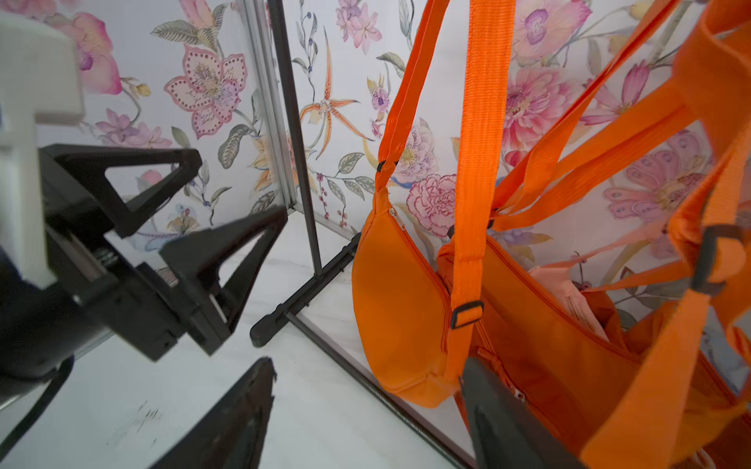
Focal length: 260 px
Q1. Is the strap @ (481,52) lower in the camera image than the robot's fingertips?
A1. no

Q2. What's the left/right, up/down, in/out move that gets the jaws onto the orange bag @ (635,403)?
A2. right by 14.6 cm, down by 5.8 cm, forward by 2.6 cm

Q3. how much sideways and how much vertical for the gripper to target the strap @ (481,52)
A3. right by 6.7 cm, up by 10.4 cm

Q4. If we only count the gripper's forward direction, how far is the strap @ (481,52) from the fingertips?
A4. about 12.1 cm

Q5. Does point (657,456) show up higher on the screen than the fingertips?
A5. no

